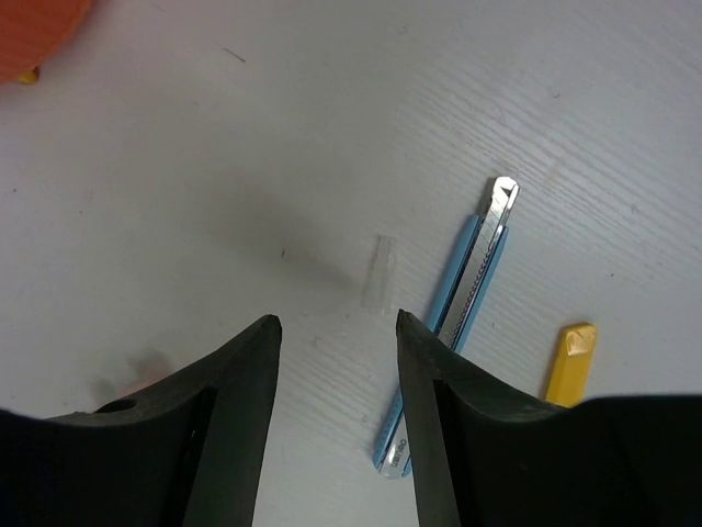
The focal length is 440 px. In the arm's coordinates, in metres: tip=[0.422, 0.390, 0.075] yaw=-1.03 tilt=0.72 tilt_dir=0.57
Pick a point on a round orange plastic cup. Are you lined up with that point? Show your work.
Round orange plastic cup: pixel (35, 26)
Going straight down, the gripper lands at: (344, 295)
Gap right in the picture ≈ -0.098 m
Gap up in the picture ≈ 0.100 m
Picture right, in the arm's axes = (cos(yaw), sin(yaw)) = (cos(-1.03), sin(-1.03)) = (0.515, -0.857)
Picture up, in the arm's axes = (-sin(yaw), cos(yaw)) = (0.857, 0.515)
Move = gap right × picture right + gap up × picture up = -0.098 × (0.515, -0.857) + 0.100 × (0.857, 0.515) = (0.035, 0.135) m
New position = tip + move = (0.422, 0.390) + (0.035, 0.135) = (0.457, 0.525) m
Length of the move = √(0.035² + 0.135²) = 0.139 m
Lined up (within 0.02 m)? 0.139 ≥ 0.02, so no
